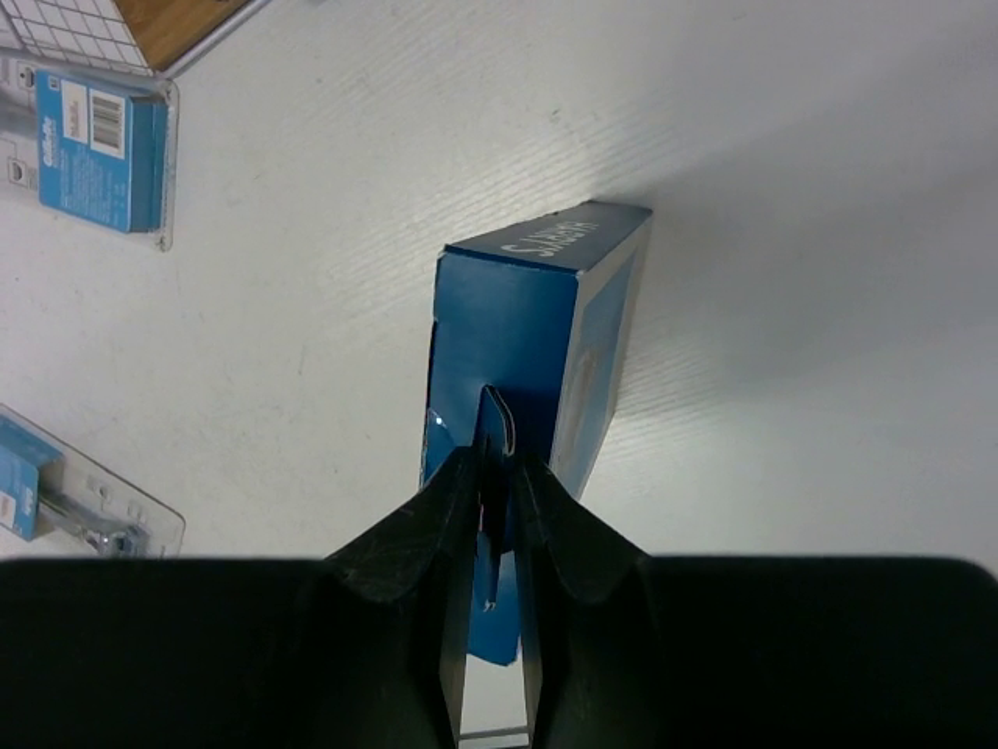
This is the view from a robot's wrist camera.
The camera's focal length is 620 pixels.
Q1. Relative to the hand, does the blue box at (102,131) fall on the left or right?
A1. left

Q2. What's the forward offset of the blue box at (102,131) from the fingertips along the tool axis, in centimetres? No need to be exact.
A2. 25

